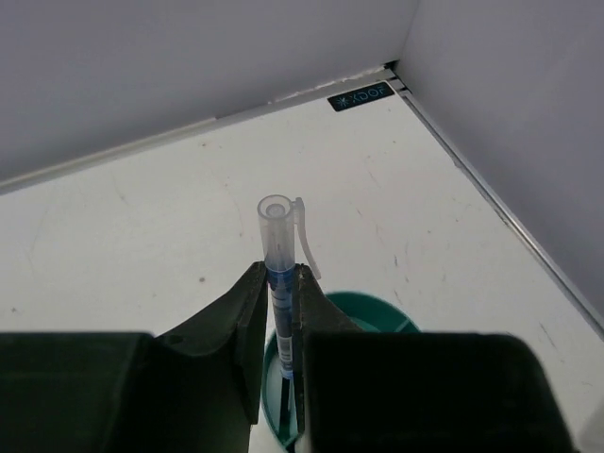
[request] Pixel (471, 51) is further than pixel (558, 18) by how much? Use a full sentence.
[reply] Seen from the camera, pixel (471, 51) lies further off than pixel (558, 18) by about 11.3 cm.
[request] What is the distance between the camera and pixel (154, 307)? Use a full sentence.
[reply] The photo places pixel (154, 307) at a depth of 41.5 cm.
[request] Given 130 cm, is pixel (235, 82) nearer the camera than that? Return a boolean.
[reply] True
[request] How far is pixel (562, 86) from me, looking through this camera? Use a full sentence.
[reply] The z-distance from the camera to pixel (562, 86) is 41.9 cm.
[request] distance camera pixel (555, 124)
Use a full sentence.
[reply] From the viewpoint of this photo, pixel (555, 124) is 44.1 cm away.
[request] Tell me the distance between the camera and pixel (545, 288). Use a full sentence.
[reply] Pixel (545, 288) has a depth from the camera of 44.5 cm.
